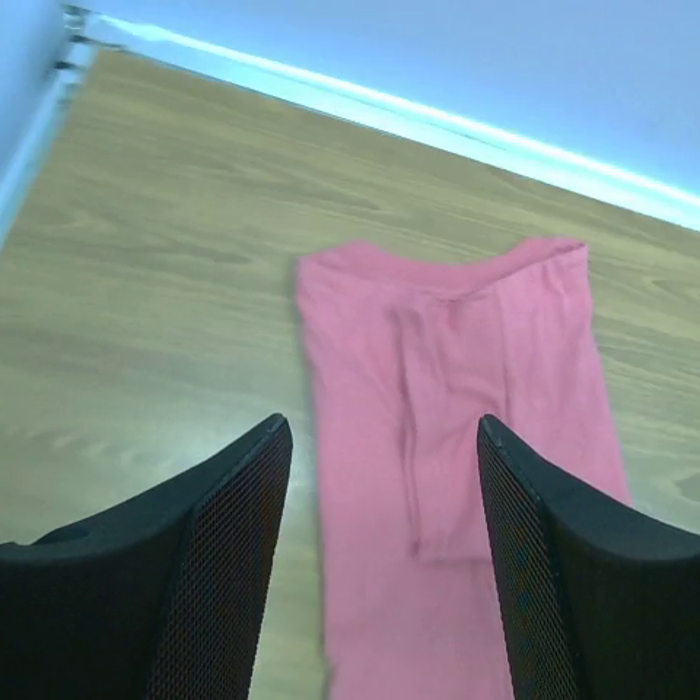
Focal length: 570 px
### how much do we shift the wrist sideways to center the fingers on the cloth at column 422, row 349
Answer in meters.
right 0.020 meters

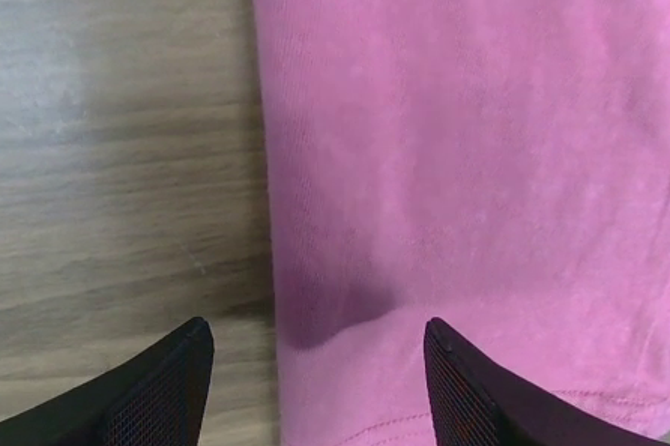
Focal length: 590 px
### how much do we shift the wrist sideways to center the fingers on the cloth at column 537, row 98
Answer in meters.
right 0.052 meters

